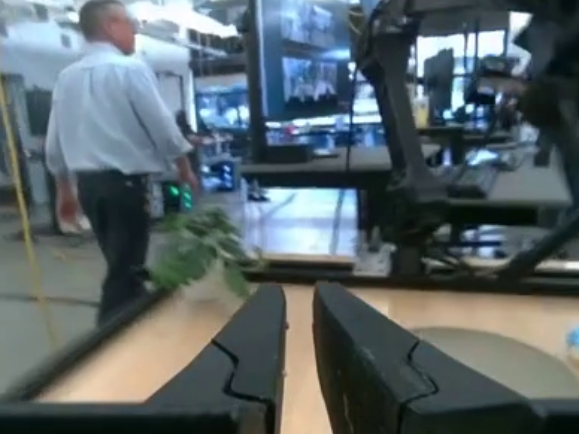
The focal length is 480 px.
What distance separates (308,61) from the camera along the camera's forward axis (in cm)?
146.2

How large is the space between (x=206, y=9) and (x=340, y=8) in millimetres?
3430

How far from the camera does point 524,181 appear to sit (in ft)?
4.33

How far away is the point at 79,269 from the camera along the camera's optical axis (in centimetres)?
332.1

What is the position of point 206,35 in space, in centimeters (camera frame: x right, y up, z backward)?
(-83.0, 181.3, -472.2)

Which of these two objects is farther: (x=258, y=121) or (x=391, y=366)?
(x=258, y=121)

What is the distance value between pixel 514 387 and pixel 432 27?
1.574 ft

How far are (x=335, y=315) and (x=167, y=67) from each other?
5.01 m

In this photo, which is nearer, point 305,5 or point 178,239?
point 178,239

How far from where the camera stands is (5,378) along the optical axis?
1.96 metres

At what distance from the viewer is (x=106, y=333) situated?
0.60 metres

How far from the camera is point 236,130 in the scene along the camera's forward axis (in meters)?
4.78

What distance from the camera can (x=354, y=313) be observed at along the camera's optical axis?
8.8cm

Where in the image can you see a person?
(120, 131)

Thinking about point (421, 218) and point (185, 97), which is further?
point (185, 97)

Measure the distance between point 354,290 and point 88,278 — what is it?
276.2 cm

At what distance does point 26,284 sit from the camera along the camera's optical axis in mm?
3042

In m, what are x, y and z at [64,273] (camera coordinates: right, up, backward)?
(-1.556, -0.393, -3.220)
